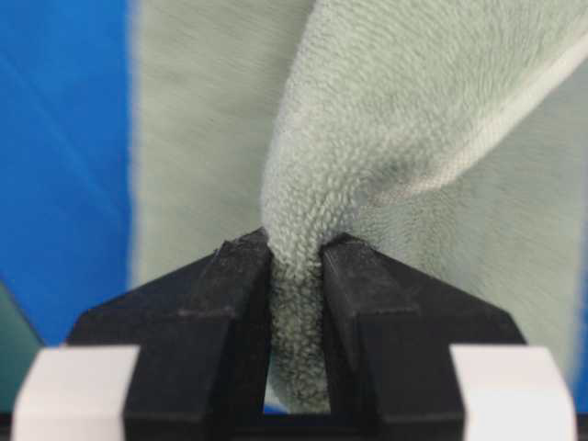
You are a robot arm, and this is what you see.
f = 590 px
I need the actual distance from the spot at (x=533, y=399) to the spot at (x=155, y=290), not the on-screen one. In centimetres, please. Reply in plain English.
The segment joining the spot at (x=533, y=399) and the spot at (x=155, y=290) has a length of 7.2 cm.
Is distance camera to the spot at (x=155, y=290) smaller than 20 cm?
Yes.
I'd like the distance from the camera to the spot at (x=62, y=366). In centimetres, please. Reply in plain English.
The z-distance from the camera to the spot at (x=62, y=366) is 9.4 cm.
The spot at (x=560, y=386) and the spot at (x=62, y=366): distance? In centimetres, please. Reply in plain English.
The spot at (x=62, y=366) lies at a distance from the spot at (x=560, y=386) of about 7.9 cm.
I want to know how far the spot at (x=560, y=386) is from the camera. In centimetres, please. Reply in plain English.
Relative to the camera, the spot at (x=560, y=386) sits at a depth of 9.1 cm.
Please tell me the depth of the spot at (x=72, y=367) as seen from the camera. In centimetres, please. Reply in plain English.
The camera depth at the spot at (x=72, y=367) is 9.2 cm.
